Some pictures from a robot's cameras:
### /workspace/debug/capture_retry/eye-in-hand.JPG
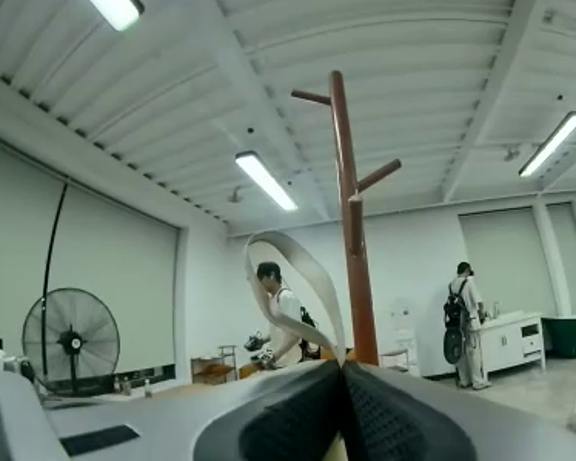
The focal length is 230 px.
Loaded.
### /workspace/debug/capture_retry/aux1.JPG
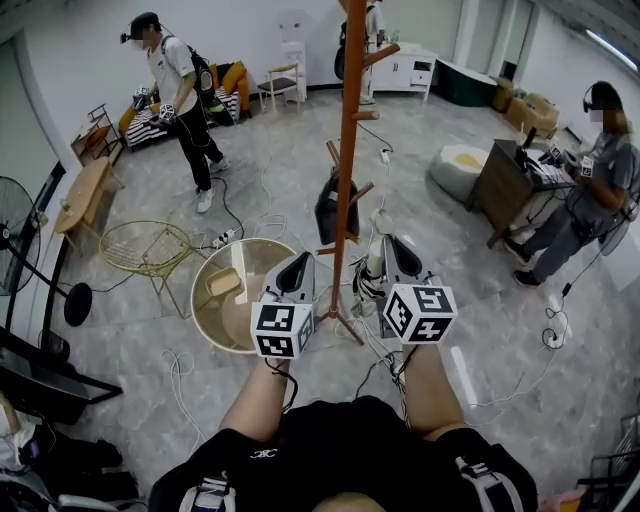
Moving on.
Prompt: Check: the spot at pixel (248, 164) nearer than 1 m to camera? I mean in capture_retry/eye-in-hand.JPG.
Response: no

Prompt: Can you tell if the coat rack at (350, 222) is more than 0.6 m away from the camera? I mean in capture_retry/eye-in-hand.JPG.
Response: no

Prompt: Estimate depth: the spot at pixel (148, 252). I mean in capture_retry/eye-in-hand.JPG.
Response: 3.79 m

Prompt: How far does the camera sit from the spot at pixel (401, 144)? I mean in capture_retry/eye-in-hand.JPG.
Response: 2.77 m

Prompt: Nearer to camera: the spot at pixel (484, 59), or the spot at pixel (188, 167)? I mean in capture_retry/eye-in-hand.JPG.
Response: the spot at pixel (484, 59)

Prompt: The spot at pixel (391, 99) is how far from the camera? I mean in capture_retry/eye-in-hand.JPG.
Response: 2.13 m

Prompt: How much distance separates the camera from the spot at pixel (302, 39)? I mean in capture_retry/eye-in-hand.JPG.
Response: 1.63 m

